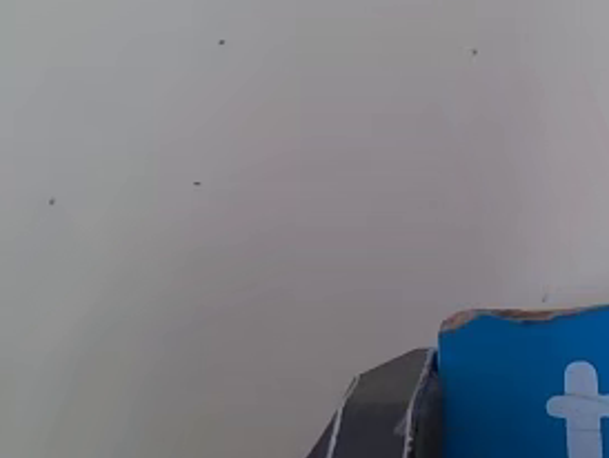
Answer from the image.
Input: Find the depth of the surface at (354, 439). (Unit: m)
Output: 0.079 metres
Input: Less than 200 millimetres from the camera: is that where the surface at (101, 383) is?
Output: yep
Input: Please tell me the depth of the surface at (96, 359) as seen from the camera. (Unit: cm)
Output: 10.4 centimetres
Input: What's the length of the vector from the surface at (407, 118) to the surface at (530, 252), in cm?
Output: 2.6 centimetres
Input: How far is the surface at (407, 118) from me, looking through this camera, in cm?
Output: 11.7 centimetres
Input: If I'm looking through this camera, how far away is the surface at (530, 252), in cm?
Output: 10.3 centimetres
